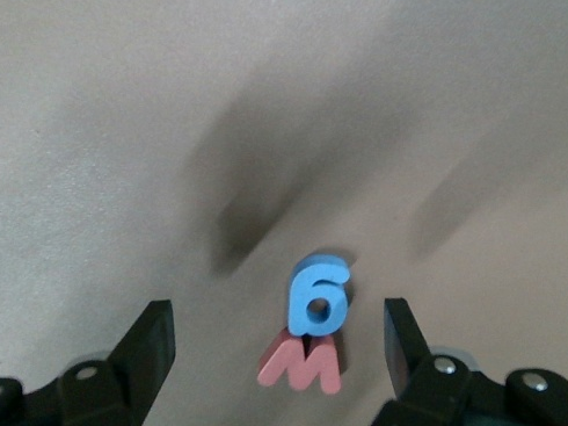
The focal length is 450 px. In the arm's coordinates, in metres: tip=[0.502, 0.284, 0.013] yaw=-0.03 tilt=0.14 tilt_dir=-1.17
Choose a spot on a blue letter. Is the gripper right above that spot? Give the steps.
Blue letter: at (319, 295)
Going straight down, the gripper lands at: (278, 284)
Error right in the picture ≈ 0.016 m
Error up in the picture ≈ -0.002 m
Picture right, in the arm's axes = (cos(yaw), sin(yaw)) = (cos(-0.03), sin(-0.03)) = (1.000, -0.030)
Picture up, in the arm's axes = (-sin(yaw), cos(yaw)) = (0.030, 1.000)
Move = error right × picture right + error up × picture up = 0.016 × (1.000, -0.030) + (-0.002) × (0.030, 1.000) = (0.016, -0.002) m
New position = tip + move = (0.502, 0.284) + (0.016, -0.002) = (0.518, 0.282) m
Length of the move = √(0.016² + (-0.002)²) = 0.016 m
Lined up (within 0.02 m)? 0.016 < 0.02, so yes
